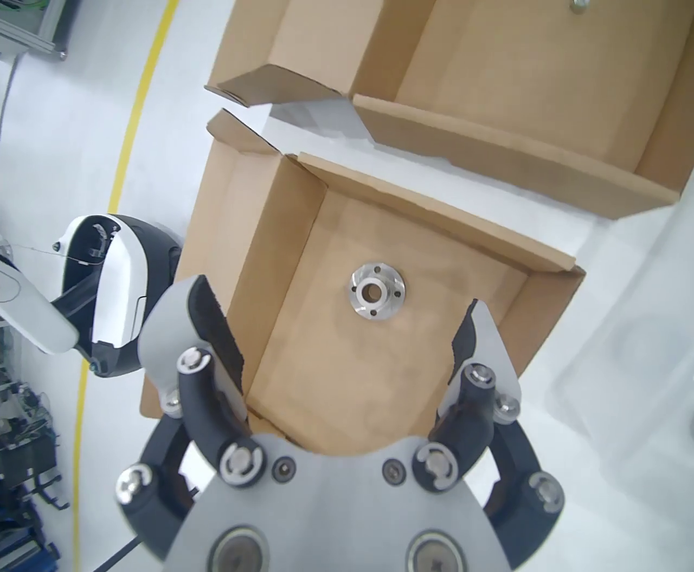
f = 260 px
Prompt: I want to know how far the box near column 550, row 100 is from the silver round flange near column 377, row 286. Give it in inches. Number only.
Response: 8.1

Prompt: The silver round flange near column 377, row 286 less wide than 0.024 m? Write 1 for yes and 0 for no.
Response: 0

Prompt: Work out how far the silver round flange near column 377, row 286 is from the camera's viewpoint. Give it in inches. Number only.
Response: 9.9

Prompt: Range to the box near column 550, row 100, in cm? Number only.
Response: 18.9

